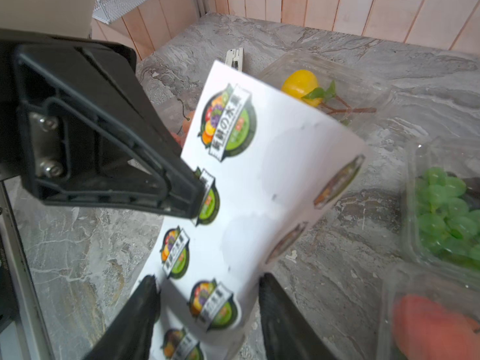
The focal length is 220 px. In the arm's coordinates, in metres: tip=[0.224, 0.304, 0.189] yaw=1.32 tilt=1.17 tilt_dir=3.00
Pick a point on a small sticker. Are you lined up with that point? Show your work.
Small sticker: at (175, 252)
Spot straight below the gripper: (211, 287)
Offset right in the picture ≈ -0.012 m
Offset up in the picture ≈ 0.010 m
Picture right, in the arm's axes = (cos(yaw), sin(yaw)) = (cos(1.32), sin(1.32)) = (0.248, 0.969)
Picture up, in the arm's axes = (-sin(yaw), cos(yaw)) = (-0.969, 0.248)
Move = offset right × picture right + offset up × picture up = -0.012 × (0.248, 0.969) + 0.010 × (-0.969, 0.248) = (-0.013, -0.009) m
New position = tip + move = (0.224, 0.304) + (-0.013, -0.009) = (0.211, 0.295) m
Length of the move = √((-0.013)² + (-0.009)²) = 0.016 m
Lined up (within 0.02 m)? 0.016 < 0.02, so yes
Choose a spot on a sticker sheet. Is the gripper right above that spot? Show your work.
Sticker sheet: at (273, 157)
Spot straight below the gripper: (211, 287)
Offset right in the picture ≈ 0.032 m
Offset up in the picture ≈ 0.022 m
Picture right, in the arm's axes = (cos(yaw), sin(yaw)) = (cos(1.32), sin(1.32)) = (0.248, 0.969)
Picture up, in the arm's axes = (-sin(yaw), cos(yaw)) = (-0.969, 0.248)
Move = offset right × picture right + offset up × picture up = 0.032 × (0.248, 0.969) + 0.022 × (-0.969, 0.248) = (-0.013, 0.036) m
New position = tip + move = (0.224, 0.304) + (-0.013, 0.036) = (0.211, 0.340) m
Length of the move = √((-0.013)² + 0.036²) = 0.038 m
Lined up (within 0.02 m)? 0.038 ≥ 0.02, so no
